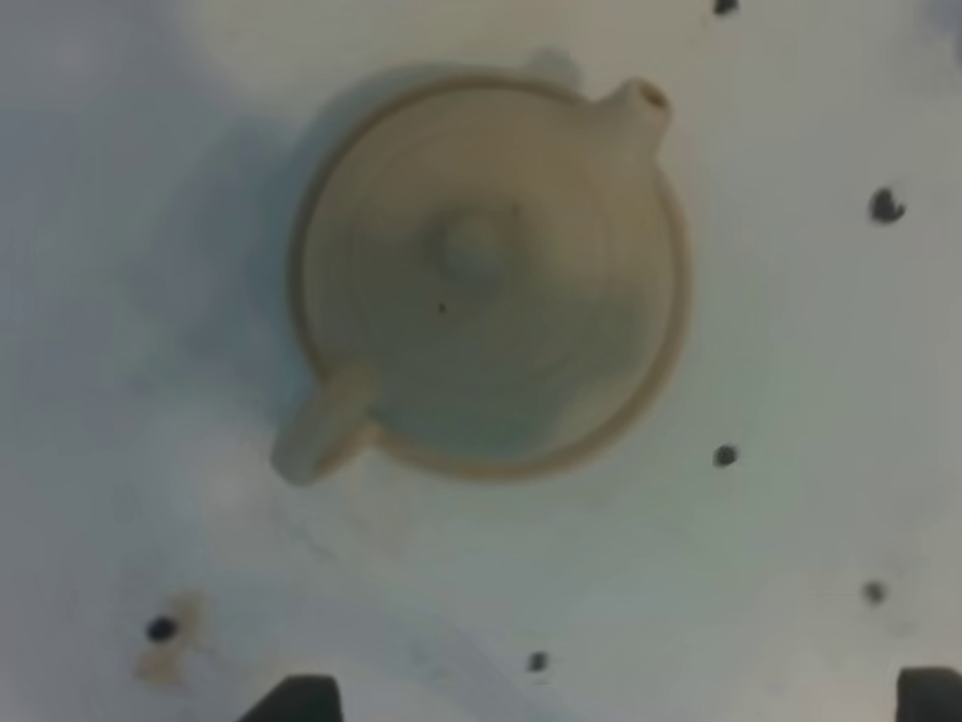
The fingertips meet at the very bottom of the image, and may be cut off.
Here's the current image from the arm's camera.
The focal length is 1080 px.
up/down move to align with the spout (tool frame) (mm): up by 44
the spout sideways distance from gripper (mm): right by 15
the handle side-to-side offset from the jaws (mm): left by 68
